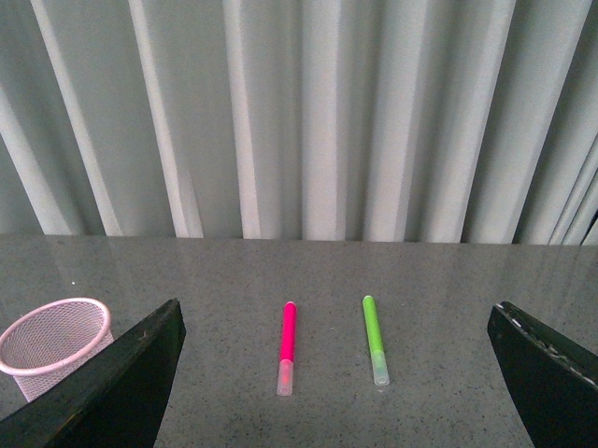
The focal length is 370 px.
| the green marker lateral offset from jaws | Right: 0.079 m. |
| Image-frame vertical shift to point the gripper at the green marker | Down. |
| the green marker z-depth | 0.436 m. |
